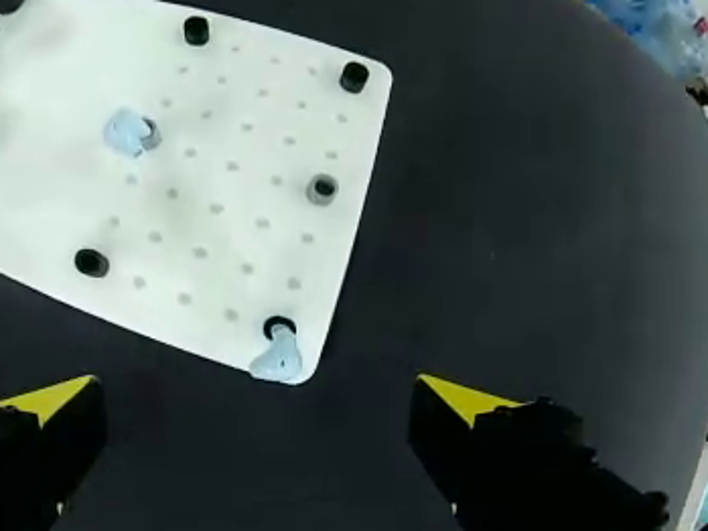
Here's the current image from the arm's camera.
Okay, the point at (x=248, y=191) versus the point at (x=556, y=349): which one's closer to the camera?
Measured from the camera, the closer of the point at (x=248, y=191) and the point at (x=556, y=349) is the point at (x=248, y=191).

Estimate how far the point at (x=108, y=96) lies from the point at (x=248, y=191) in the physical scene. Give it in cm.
From the point at (x=248, y=191) to the point at (x=108, y=96) it is 8.3cm.

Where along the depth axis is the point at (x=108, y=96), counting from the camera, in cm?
From the viewpoint of this photo, the point at (x=108, y=96) is 16.4cm away.

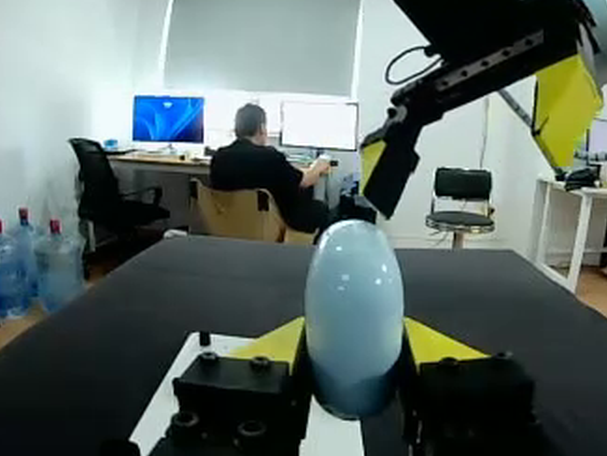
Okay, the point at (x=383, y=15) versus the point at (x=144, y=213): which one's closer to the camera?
Measured from the camera, the closer of the point at (x=383, y=15) and the point at (x=144, y=213) is the point at (x=144, y=213).

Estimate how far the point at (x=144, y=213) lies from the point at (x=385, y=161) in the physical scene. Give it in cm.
From the point at (x=385, y=161) to the point at (x=144, y=213) it is 221.6cm.

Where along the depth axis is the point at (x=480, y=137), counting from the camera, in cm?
From the viewpoint of this photo, the point at (x=480, y=137) is 270.4cm away.

